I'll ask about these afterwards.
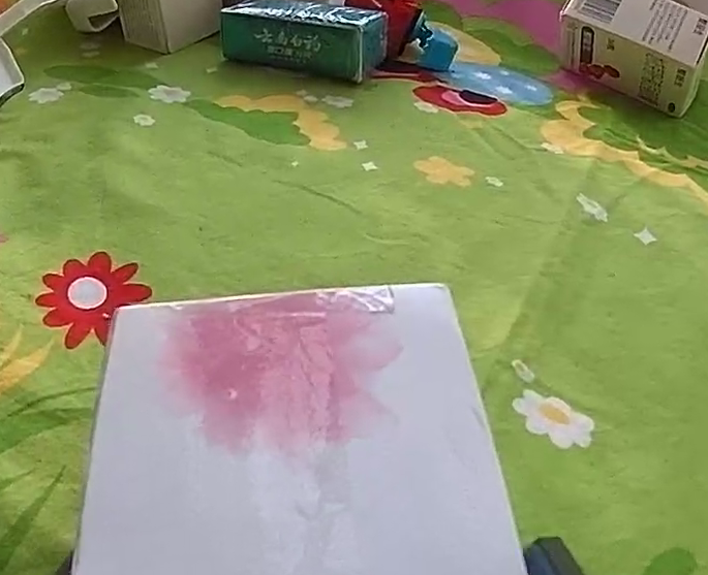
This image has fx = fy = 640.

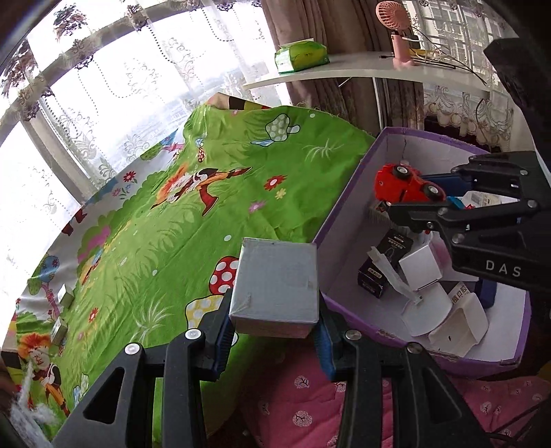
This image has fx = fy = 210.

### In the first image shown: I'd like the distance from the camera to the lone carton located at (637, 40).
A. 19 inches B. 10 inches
B.

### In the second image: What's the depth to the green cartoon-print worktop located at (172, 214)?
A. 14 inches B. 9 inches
A.

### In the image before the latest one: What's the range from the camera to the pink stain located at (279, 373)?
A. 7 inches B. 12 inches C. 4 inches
C.

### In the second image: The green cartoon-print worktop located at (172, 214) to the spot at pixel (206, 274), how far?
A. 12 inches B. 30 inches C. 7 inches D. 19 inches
C.

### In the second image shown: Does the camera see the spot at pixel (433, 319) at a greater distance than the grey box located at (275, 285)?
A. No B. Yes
B.

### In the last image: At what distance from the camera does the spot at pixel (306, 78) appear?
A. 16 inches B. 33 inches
A.

